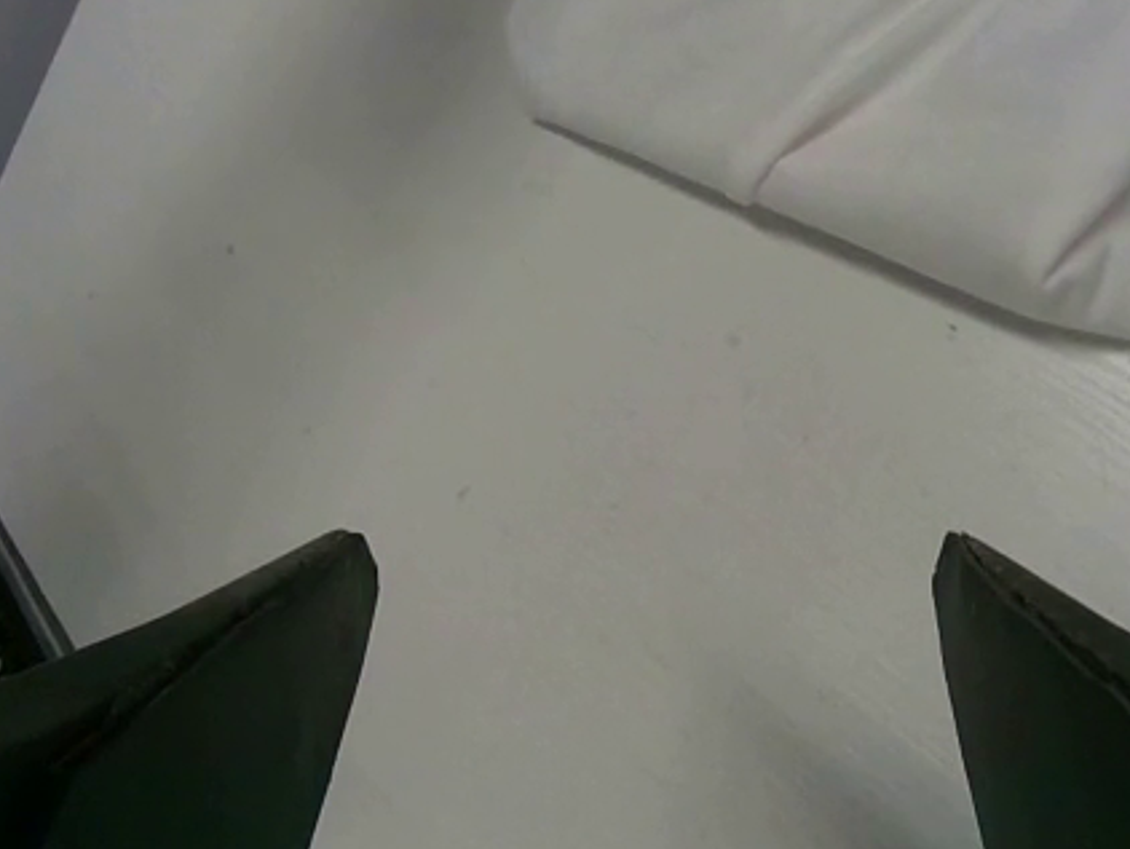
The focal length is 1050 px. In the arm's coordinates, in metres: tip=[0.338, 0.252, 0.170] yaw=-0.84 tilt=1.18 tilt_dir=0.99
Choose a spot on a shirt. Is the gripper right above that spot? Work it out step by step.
Shirt: at (1018, 54)
Going straight down, the gripper lands at: (981, 616)
Offset right in the image ≈ 0.028 m
Offset up in the image ≈ 0.135 m
Image right, in the arm's axes = (cos(yaw), sin(yaw)) = (cos(-0.84), sin(-0.84)) = (0.667, -0.745)
Image up, in the arm's axes = (-sin(yaw), cos(yaw)) = (0.745, 0.667)
Move = offset right × image right + offset up × image up = 0.028 × (0.667, -0.745) + 0.135 × (0.745, 0.667) = (0.119, 0.069) m
New position = tip + move = (0.338, 0.252) + (0.119, 0.069) = (0.457, 0.321) m
Length of the move = √(0.119² + 0.069²) = 0.138 m
Lined up (within 0.02 m)? 0.138 ≥ 0.02, so no
